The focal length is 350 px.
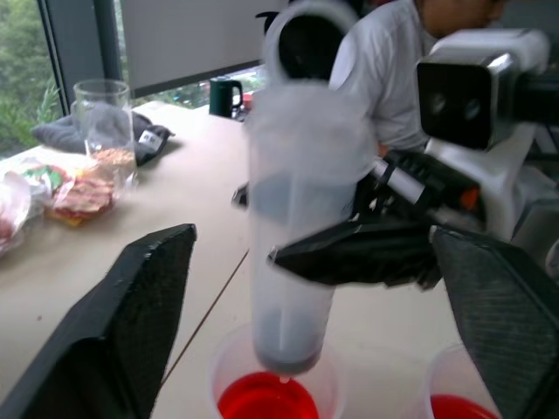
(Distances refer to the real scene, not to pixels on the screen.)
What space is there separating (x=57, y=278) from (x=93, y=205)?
9.3 centimetres

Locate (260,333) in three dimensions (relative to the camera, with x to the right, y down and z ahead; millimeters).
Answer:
(-9, 59, 167)

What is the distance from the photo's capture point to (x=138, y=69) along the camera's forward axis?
0.846 meters

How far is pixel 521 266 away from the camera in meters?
0.067

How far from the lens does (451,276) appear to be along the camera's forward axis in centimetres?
9.0

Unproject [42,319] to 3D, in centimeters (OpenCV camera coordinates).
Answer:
(-19.5, 8.9, 28.0)

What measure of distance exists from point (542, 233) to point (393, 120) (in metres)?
0.825

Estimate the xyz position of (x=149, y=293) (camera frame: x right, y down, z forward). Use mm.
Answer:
(-27, 17, 71)

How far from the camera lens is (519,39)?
5.05 inches

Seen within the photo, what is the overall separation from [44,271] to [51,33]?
62.7 cm

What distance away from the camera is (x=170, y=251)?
8.4cm

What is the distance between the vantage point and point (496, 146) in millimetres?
150

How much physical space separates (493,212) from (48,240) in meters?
0.392

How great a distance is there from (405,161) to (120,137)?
1.197 feet

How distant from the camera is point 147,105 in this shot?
663mm

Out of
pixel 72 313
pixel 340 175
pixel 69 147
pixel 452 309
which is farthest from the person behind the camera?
pixel 69 147

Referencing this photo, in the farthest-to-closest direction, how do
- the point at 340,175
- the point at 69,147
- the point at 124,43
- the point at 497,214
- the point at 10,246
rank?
1. the point at 124,43
2. the point at 69,147
3. the point at 10,246
4. the point at 497,214
5. the point at 340,175

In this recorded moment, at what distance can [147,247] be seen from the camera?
7.6 centimetres

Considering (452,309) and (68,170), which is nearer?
(452,309)

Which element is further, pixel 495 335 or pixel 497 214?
pixel 497 214

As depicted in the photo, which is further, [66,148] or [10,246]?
[66,148]

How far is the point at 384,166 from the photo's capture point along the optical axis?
15.7cm

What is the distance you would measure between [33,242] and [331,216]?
0.350 metres
